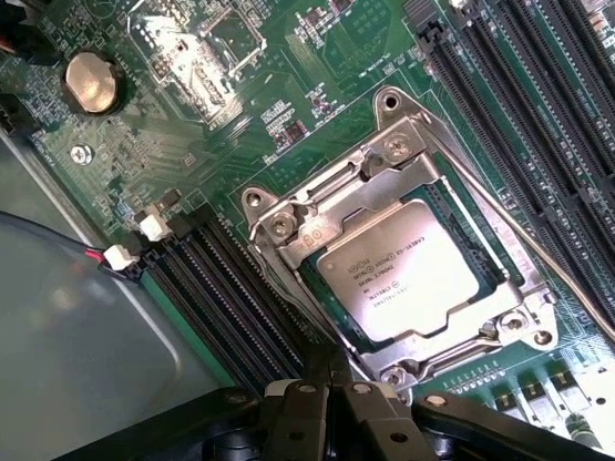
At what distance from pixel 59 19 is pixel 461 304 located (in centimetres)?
17.1

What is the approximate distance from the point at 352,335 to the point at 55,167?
0.133m

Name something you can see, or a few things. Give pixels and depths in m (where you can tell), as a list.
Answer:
- green motherboard (213, 93): 0.149 m
- metal-framed socket (392, 149): 0.137 m
- coin battery (90, 81): 0.150 m
- cpu (408, 274): 0.146 m
- thin wire lever (590, 307)

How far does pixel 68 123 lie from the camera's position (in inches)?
6.41

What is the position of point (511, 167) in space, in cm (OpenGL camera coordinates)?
(6.2, 1.9, -13.5)

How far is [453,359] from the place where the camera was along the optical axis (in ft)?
0.506

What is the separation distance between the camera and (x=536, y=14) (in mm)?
121

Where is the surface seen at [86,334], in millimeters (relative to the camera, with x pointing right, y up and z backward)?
(-77, -36, -147)

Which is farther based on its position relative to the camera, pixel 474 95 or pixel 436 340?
pixel 436 340

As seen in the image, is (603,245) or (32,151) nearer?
(603,245)

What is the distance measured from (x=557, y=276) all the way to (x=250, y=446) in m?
0.109

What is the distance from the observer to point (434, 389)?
0.545ft

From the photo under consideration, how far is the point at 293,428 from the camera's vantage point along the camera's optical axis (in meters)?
0.087

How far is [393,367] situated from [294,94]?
0.335ft

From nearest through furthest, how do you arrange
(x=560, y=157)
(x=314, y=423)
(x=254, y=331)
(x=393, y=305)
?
(x=314, y=423)
(x=560, y=157)
(x=393, y=305)
(x=254, y=331)

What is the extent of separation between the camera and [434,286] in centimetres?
14.6

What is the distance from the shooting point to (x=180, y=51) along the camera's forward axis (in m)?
0.147

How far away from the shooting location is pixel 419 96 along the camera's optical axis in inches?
5.38
